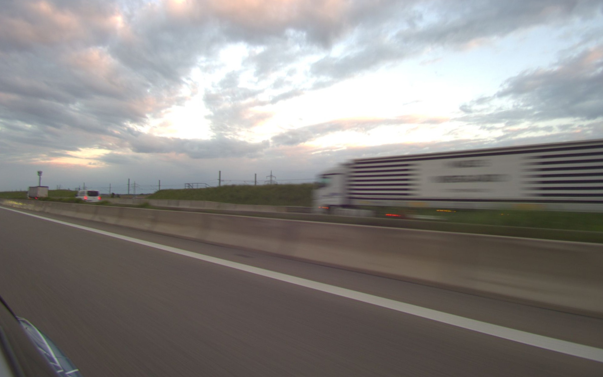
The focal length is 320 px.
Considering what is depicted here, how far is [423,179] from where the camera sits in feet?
56.2

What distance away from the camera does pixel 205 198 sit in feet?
165

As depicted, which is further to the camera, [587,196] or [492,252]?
[587,196]

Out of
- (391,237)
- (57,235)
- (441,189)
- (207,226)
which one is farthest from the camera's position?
(441,189)

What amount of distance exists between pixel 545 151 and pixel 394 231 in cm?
1243

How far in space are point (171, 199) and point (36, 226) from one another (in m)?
44.2

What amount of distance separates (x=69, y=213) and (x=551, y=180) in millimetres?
26091

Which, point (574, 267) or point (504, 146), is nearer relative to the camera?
point (574, 267)

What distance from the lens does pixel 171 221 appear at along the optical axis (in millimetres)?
10768

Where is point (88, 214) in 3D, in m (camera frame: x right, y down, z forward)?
(-11.58, 1.36, 16.99)

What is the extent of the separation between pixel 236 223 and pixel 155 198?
60.3m

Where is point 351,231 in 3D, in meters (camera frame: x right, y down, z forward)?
(0.96, 0.80, 6.05)

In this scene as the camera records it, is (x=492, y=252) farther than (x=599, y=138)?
No

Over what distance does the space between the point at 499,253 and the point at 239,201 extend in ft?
134

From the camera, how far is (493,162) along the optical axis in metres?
15.1

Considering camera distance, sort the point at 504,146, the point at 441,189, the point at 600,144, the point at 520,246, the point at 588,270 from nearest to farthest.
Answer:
1. the point at 588,270
2. the point at 520,246
3. the point at 600,144
4. the point at 504,146
5. the point at 441,189

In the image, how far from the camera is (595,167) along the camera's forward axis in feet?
41.9

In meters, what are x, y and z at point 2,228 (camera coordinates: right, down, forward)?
(-13.26, 1.74, 13.77)

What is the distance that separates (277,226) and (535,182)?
1277cm

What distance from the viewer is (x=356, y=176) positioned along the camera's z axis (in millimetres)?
20003

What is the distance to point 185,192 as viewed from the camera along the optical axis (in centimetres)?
5722

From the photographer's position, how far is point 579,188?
42.8ft

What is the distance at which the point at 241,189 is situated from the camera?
156 feet
